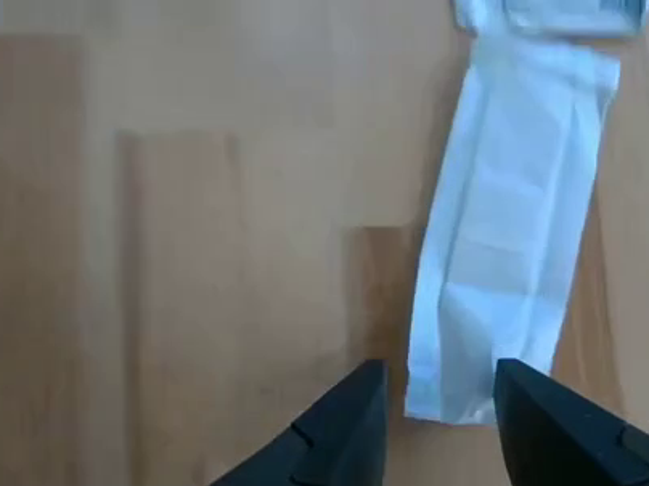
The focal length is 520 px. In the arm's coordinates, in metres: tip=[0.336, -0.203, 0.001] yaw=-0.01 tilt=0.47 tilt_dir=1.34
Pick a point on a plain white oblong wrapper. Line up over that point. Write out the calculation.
Plain white oblong wrapper: at (522, 146)
Where the gripper would land: (440, 376)
Error right in the image ~ 0.019 m
Error up in the image ~ 0.054 m
Image right, in the arm's axes = (cos(yaw), sin(yaw)) = (cos(-0.01), sin(-0.01)) = (1.000, -0.010)
Image up, in the arm's axes = (-sin(yaw), cos(yaw)) = (0.010, 1.000)
Move = error right * image right + error up * image up = 0.019 * (1.000, -0.010) + 0.054 * (0.010, 1.000) = (0.020, 0.054) m
Goal = tip + move = (0.336, -0.203) + (0.020, 0.054) = (0.356, -0.149) m
Distance to move = sqrt(0.020**2 + 0.054**2) = 0.058 m
Lined up to begin with (within 0.02 m)? 0.058 >= 0.02, so no
